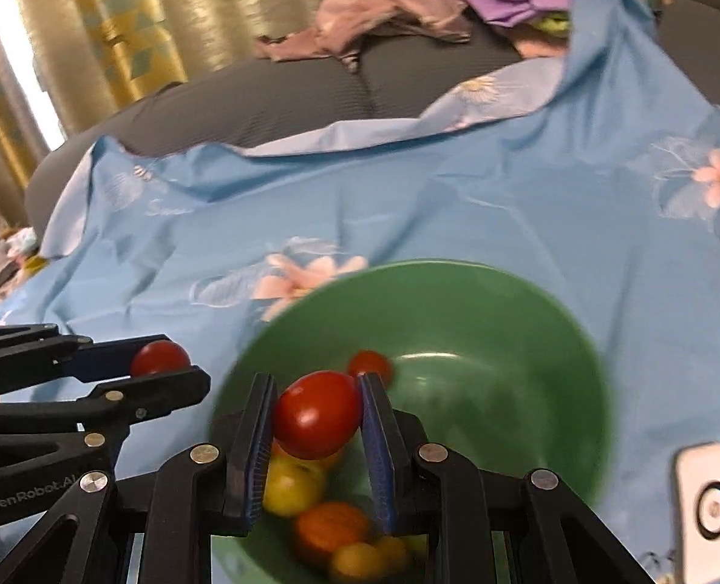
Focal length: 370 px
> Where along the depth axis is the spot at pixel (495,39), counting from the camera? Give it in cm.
49.4 cm
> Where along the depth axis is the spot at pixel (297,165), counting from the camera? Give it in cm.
56.5 cm
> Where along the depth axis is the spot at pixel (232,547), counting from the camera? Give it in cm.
12.6 cm
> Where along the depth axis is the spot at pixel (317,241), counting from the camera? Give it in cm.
40.3 cm
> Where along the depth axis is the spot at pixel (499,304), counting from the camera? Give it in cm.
22.0 cm
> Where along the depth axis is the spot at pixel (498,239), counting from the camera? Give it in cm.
36.3 cm
